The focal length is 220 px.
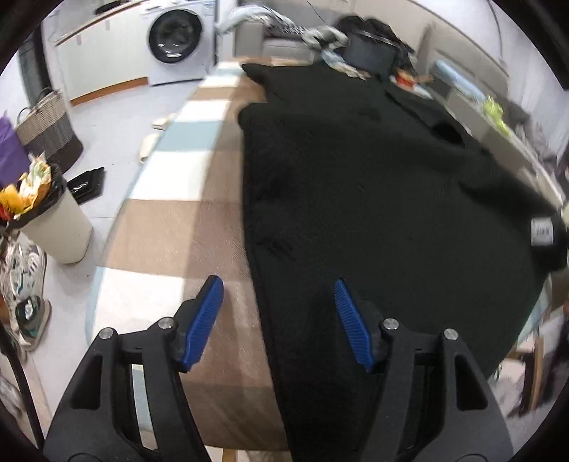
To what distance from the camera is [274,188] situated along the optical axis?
180 millimetres

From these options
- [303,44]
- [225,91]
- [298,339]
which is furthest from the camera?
[303,44]

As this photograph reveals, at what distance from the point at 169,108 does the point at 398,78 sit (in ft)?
5.131

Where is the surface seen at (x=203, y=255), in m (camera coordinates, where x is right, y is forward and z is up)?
(-0.057, 0.162, -0.023)

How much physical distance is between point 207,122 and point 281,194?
0.181m

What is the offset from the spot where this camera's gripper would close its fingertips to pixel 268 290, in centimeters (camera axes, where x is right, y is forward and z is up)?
(-0.6, 1.1, -0.8)

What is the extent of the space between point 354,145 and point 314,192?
82 mm

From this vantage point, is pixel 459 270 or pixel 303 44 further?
pixel 303 44

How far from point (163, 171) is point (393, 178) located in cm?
24.8

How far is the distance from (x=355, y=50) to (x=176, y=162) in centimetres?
114.5

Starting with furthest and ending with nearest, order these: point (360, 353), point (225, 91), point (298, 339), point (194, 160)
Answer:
point (225, 91) > point (194, 160) > point (298, 339) > point (360, 353)

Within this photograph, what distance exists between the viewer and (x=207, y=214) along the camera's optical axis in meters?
0.184

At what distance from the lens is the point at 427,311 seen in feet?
0.455

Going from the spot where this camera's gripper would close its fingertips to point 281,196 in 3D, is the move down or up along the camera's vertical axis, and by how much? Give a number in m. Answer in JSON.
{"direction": "up", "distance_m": 0.058}

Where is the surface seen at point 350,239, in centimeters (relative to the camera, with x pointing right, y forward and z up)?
(5.8, 16.9, -1.1)

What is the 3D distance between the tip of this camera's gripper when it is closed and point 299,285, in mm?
21

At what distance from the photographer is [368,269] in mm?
158

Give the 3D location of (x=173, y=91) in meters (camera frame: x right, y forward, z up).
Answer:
(-0.924, 1.522, 1.184)

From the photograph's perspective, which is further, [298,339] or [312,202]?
[312,202]

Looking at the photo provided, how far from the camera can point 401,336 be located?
66mm

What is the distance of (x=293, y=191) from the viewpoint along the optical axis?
0.603ft

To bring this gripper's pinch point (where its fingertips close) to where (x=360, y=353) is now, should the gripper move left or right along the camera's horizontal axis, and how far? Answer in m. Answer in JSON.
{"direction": "right", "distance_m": 0.033}

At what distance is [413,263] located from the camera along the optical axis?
0.536 ft

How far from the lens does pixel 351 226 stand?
17.5cm

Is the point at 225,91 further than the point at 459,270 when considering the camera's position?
Yes

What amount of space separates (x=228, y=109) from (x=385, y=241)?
0.284 metres

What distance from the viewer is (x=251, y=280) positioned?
0.508ft
